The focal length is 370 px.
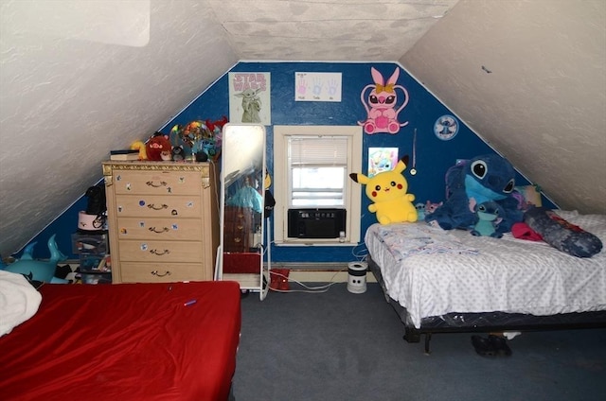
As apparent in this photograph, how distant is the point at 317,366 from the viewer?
2379 mm

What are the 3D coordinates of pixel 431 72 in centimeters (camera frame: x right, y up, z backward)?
(110, 110, -316)

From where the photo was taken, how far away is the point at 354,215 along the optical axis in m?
3.77

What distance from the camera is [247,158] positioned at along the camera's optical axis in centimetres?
338

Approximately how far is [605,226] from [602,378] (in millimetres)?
1098

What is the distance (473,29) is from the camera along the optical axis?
2.15 m

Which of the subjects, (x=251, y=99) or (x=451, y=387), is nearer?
(x=451, y=387)

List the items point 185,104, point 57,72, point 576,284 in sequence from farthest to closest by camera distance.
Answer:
1. point 185,104
2. point 576,284
3. point 57,72

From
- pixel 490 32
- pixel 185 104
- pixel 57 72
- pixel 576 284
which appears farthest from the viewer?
pixel 185 104

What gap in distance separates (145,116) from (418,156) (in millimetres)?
2553

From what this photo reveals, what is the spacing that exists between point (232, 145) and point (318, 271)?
1.54 m

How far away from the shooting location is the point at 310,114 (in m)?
3.64

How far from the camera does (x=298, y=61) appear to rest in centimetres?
354

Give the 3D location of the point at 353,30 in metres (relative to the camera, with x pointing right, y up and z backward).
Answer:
(0.35, 1.19, -2.58)

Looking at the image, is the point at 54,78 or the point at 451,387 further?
the point at 451,387

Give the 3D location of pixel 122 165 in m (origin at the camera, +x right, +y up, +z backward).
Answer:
(-1.46, 0.29, -2.97)

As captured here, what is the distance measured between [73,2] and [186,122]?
236 centimetres

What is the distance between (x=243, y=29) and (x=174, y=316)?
192 cm

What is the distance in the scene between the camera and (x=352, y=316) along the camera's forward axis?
3.04 m

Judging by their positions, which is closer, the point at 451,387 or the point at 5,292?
the point at 5,292

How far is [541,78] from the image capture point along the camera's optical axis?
215 centimetres

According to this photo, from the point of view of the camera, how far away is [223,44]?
2.84 meters

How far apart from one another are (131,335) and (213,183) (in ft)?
5.77
